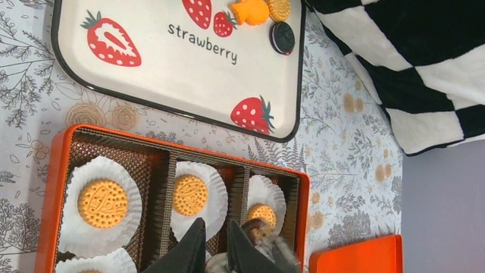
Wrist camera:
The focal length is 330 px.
On which side of the white fluted paper cup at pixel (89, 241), right or left as the camera sees it, should a brace go so it doesn't tip when the gripper pulls it sideways?
right
If the arm on the image's left takes whichever of the two is further left, which does it take, the white fluted paper cup or the yellow cookie at pixel (261, 211)?
the white fluted paper cup
If the gripper visits the orange-yellow cookie at pixel (103, 202) and then comes home, is the homeward part of the trip rightward as seen from the wrist camera?
yes
If the arm is centered on the yellow cookie at pixel (261, 211) and needs to be centered on the orange-yellow cookie at pixel (103, 202), does it move right or left in the camera view?
left
